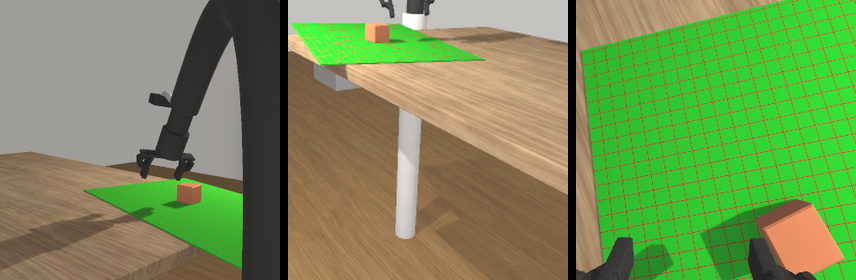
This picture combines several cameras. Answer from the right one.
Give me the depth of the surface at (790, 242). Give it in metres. Around 0.170 metres.
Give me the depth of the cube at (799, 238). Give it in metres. Around 0.171 metres.
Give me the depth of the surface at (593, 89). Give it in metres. Around 0.232 metres.
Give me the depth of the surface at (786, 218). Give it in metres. Around 0.173 metres.
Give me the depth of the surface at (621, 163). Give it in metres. Around 0.220 metres.
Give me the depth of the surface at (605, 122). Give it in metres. Around 0.226 metres.
